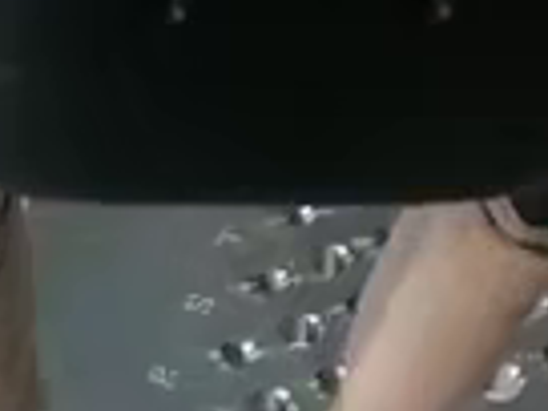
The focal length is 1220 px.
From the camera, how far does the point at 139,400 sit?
0.242m

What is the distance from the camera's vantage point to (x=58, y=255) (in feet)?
0.880

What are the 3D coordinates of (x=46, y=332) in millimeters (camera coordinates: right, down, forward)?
(-48, 27, 254)

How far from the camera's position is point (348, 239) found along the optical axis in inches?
10.70

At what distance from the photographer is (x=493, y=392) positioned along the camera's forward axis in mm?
245

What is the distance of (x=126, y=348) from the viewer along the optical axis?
0.251m

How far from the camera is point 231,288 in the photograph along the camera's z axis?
0.263 m

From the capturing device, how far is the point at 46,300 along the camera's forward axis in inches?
10.23

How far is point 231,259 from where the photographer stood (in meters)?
0.268

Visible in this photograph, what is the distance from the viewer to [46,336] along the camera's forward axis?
25.3 centimetres
